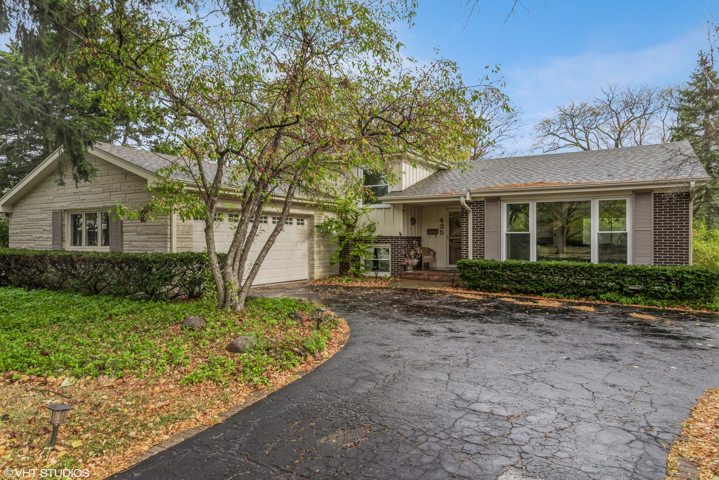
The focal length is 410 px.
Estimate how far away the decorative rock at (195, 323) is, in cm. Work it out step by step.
Endpoints: (183, 320), (205, 323)
Actual span ≈ 32.8 cm
Span in pixels = √((205 − 183)² + (323 − 320)²) = 22 px
Distance = focal length × actual span ÷ span in pixels = 410 × 32.8 ÷ 22 = 611.3 cm
